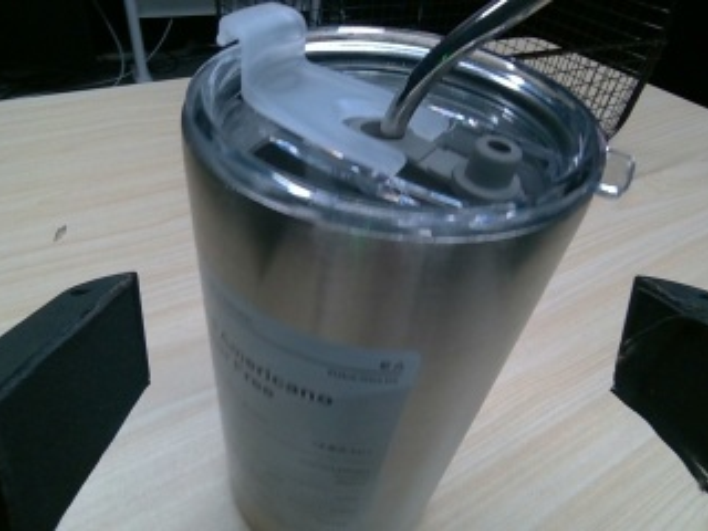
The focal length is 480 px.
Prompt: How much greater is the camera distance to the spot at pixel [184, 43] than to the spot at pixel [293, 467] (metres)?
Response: 2.019 m

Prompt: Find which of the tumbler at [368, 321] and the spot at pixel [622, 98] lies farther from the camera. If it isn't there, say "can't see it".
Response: the spot at pixel [622, 98]

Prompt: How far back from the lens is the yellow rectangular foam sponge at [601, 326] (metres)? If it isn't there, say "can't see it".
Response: can't see it

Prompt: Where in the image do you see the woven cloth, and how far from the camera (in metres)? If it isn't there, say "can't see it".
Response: can't see it

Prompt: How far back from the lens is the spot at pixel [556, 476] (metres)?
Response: 0.220 m

